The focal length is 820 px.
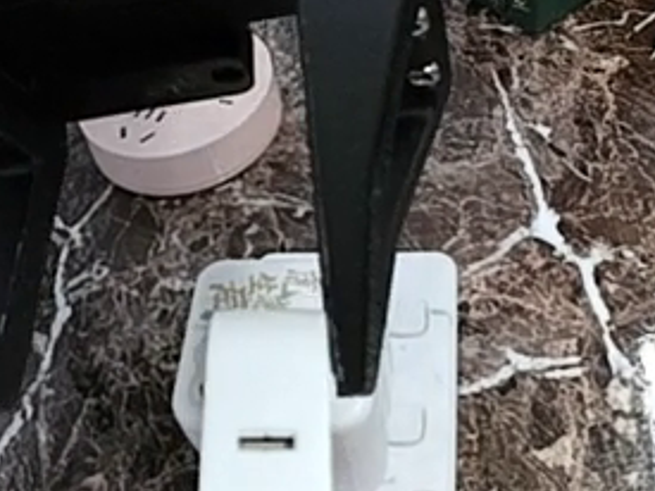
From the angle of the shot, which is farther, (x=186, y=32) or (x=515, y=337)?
(x=515, y=337)

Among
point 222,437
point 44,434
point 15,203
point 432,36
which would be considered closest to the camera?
point 222,437

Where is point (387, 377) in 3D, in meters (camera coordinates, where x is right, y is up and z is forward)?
(0.019, -0.041, 0.254)

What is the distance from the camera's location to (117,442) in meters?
0.312

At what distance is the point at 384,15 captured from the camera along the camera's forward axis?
0.122m

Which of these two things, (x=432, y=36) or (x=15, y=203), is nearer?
(x=432, y=36)

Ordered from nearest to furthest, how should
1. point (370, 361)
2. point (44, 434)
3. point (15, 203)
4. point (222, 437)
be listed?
point (222, 437)
point (370, 361)
point (15, 203)
point (44, 434)

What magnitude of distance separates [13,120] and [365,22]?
8.9cm

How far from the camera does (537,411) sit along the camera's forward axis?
300mm

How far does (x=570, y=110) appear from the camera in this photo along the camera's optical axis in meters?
0.388

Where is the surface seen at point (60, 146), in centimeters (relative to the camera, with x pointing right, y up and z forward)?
(-6.4, 2.4, 18.9)

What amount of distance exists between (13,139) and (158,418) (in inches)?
6.84

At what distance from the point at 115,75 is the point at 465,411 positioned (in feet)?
0.625

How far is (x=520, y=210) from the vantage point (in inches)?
14.02

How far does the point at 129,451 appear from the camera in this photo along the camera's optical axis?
309 mm

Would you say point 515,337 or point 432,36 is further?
point 515,337

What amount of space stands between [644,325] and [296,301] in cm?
16.1

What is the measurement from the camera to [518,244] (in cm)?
34.6

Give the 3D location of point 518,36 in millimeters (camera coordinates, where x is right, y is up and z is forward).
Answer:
(104, 111, 425)

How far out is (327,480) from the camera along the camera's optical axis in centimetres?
9.6

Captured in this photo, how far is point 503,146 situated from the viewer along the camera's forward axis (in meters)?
0.379

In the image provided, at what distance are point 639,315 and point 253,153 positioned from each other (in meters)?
0.191

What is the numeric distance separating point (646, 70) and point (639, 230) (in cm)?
10.5
